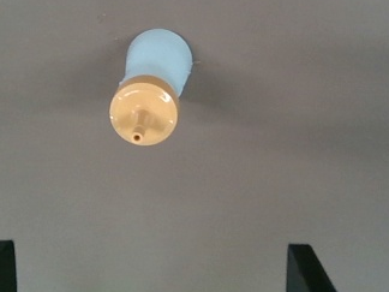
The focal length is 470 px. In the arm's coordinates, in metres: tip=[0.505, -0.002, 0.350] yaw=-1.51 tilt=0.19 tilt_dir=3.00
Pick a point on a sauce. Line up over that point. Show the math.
Sauce: at (149, 96)
Where the gripper would land: (184, 44)
Gap right in the image ≈ -0.023 m
Gap up in the image ≈ -0.010 m
Image right, in the arm's axes = (cos(yaw), sin(yaw)) = (cos(-1.51), sin(-1.51)) = (0.061, -0.998)
Image up, in the arm's axes = (-sin(yaw), cos(yaw)) = (0.998, 0.061)
Move = gap right × image right + gap up × image up = -0.023 × (0.061, -0.998) + (-0.010) × (0.998, 0.061) = (-0.011, 0.022) m
Target = tip + move = (0.505, -0.002) + (-0.011, 0.022) = (0.494, 0.020) m
Length of the move = √((-0.011)² + 0.022²) = 0.025 m
Lined up before moving (within 0.02 m)? 0.025 ≥ 0.02, so no
